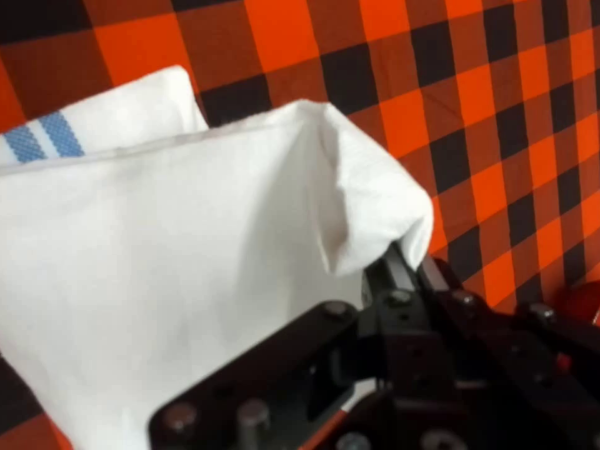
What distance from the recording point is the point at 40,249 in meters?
0.209

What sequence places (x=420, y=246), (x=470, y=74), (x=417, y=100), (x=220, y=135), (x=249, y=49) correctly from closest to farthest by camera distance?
(x=420, y=246)
(x=220, y=135)
(x=249, y=49)
(x=417, y=100)
(x=470, y=74)

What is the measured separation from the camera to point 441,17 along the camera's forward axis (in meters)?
0.328

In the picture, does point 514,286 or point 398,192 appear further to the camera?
point 514,286

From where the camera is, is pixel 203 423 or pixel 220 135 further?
pixel 220 135

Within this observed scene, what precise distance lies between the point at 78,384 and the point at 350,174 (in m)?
0.173

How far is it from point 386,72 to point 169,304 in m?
0.202

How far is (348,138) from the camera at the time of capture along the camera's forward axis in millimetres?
164

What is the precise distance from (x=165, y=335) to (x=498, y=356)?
189 mm

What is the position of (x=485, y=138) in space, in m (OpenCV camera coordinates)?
(0.151, -0.070, 0.368)

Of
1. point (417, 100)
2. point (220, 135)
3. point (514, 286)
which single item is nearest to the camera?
point (220, 135)

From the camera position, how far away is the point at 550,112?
1.347 feet

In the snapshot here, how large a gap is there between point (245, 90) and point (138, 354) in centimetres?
15.2

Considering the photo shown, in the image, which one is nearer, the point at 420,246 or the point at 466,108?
the point at 420,246

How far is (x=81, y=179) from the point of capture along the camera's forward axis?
0.692 feet

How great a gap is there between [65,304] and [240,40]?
0.530ft

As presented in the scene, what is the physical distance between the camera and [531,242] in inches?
16.46

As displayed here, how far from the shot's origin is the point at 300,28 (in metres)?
0.269

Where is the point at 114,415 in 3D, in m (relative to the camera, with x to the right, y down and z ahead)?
(-0.095, 0.098, 0.239)

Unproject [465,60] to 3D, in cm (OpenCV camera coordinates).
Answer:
(12.7, -12.6, 34.6)

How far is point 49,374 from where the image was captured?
0.222 m

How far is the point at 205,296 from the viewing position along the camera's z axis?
24.8cm

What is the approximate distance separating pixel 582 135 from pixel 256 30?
35.8 cm
